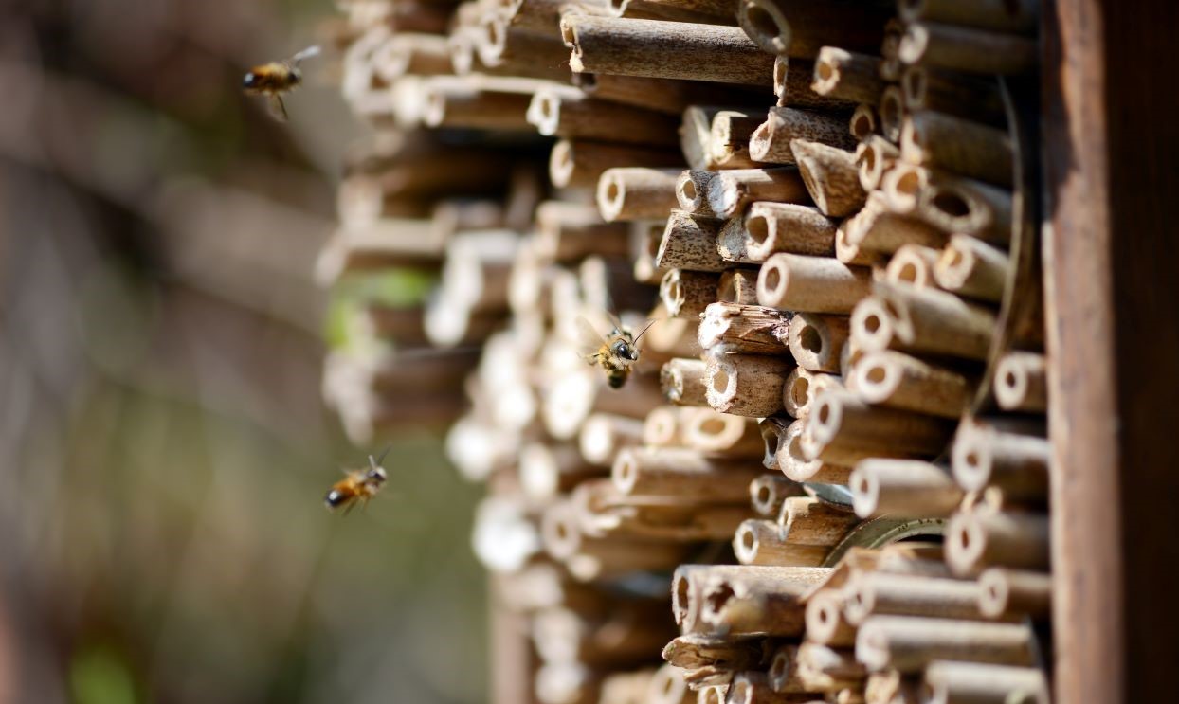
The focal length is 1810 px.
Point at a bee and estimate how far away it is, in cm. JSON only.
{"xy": [276, 81], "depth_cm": 33.8}
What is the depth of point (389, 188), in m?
0.35
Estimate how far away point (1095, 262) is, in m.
0.21
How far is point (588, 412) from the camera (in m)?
0.30
